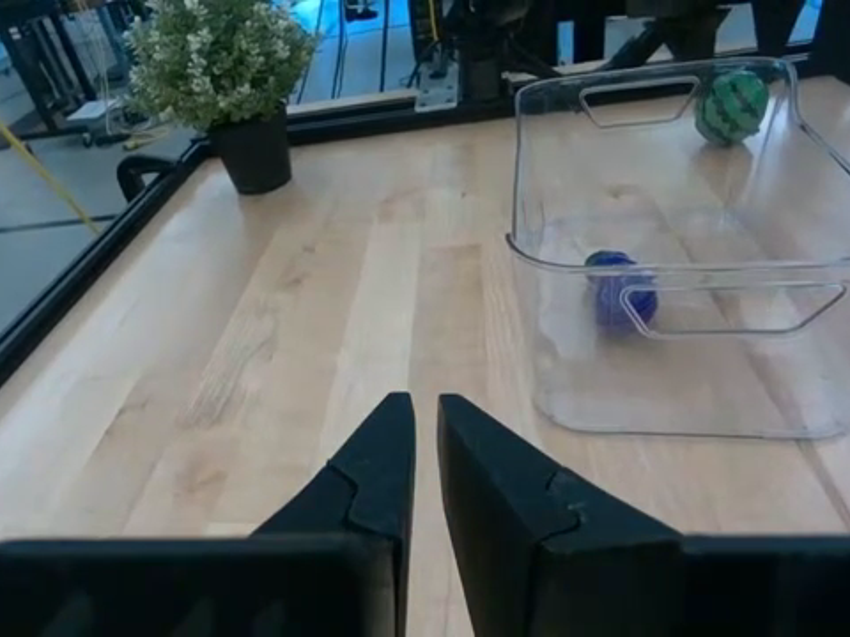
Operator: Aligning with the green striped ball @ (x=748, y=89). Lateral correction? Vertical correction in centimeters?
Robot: Move 25.1 centimeters right and 7.4 centimeters up.
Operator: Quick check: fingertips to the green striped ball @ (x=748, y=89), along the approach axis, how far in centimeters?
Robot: Approximately 33.7 centimeters.
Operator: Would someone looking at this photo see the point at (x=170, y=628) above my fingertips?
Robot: No.
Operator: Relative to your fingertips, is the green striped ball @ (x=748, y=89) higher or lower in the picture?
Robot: The green striped ball @ (x=748, y=89) is higher in the picture.
